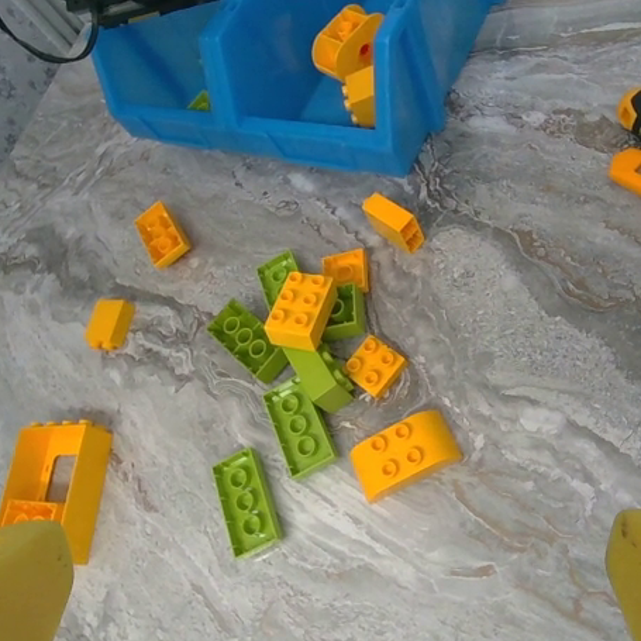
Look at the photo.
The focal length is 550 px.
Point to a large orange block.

54,481

